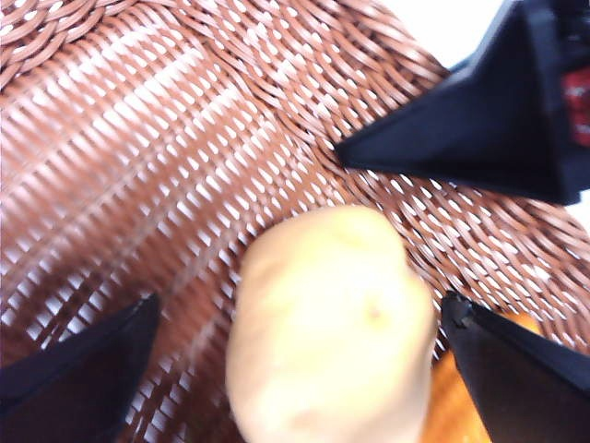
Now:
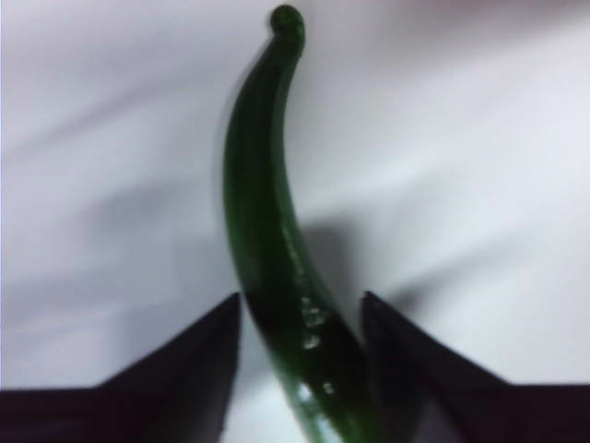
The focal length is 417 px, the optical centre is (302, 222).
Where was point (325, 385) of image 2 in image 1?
out of view
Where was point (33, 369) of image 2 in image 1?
out of view
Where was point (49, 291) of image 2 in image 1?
out of view
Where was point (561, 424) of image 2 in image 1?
on the gripper
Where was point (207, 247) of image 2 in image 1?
out of view
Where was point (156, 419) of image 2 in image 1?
on the gripper
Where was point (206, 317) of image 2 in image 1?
on the gripper
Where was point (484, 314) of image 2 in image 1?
out of view
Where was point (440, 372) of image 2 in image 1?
on the gripper
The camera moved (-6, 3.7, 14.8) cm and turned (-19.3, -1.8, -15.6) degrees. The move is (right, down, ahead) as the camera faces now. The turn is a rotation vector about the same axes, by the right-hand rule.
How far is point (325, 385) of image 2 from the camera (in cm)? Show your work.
Same point in image 1: out of view, so can't triangulate
Depth by eye ≈ 11.1 cm
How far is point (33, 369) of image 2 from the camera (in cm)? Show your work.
Same point in image 1: out of view, so can't triangulate
Depth by eye ≈ 14.1 cm
